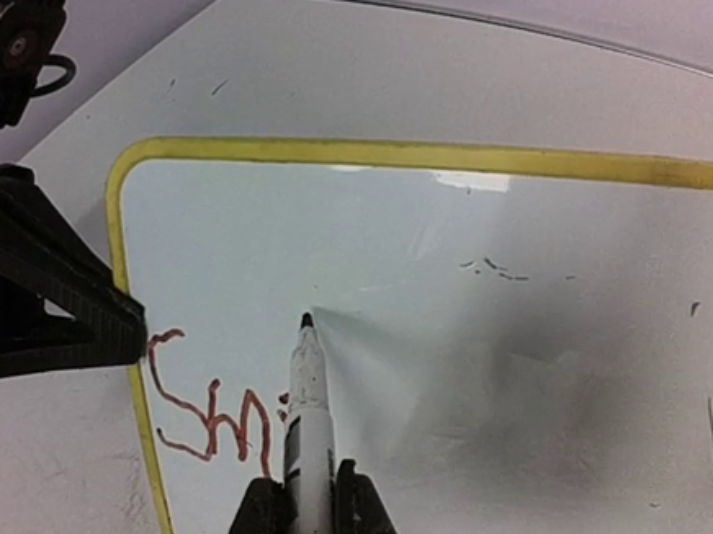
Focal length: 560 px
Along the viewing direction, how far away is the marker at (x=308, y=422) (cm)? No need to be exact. Approx. 11 centimeters
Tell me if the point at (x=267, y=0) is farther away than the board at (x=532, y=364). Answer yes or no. Yes
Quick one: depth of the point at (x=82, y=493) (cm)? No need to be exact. Approx. 28 centimeters
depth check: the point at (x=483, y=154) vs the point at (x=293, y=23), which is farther The point at (x=293, y=23)
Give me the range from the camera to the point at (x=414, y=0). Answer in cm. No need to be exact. Approx. 61 centimeters
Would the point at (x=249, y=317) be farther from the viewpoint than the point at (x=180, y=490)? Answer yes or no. No
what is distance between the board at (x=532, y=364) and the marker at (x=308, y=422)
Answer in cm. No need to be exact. Approx. 6 centimeters
